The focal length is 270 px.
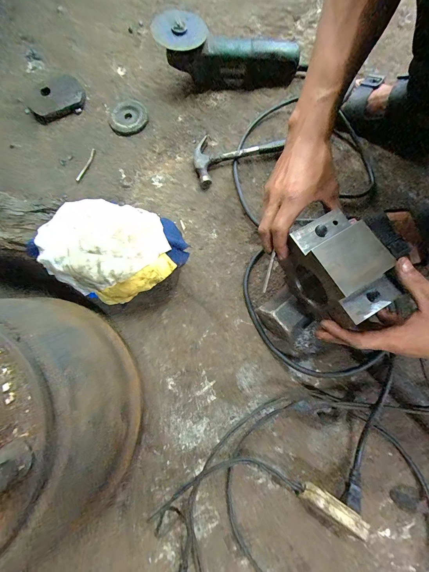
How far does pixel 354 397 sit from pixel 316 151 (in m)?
0.369

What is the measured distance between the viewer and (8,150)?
52.4 cm

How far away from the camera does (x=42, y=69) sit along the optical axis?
583 millimetres

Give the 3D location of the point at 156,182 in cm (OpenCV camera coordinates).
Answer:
(-11.5, -20.5, 52.6)

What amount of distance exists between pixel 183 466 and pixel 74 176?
552 millimetres

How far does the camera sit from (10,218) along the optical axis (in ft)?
1.281

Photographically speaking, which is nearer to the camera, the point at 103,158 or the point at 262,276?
the point at 262,276

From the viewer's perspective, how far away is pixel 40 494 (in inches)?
9.76

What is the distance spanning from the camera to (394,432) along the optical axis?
412 mm

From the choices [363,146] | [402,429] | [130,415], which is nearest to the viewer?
[130,415]

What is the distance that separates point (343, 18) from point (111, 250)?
0.383 metres

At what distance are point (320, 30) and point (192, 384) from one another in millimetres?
500

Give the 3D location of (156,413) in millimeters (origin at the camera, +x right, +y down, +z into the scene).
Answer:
(-92, 202, 422)

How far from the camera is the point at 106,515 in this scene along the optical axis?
386mm

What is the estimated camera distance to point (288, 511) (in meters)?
0.389

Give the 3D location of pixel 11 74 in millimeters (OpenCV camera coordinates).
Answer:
(-439, -456, 575)

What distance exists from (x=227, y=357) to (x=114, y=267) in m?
0.227

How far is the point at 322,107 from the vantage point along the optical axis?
0.310m

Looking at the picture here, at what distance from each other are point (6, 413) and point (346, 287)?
0.359 metres

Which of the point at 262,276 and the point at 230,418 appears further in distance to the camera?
the point at 262,276

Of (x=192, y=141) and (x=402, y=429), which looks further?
(x=192, y=141)

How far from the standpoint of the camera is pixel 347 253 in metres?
0.295

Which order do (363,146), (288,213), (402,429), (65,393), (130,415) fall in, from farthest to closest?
(363,146) > (402,429) > (130,415) > (288,213) > (65,393)
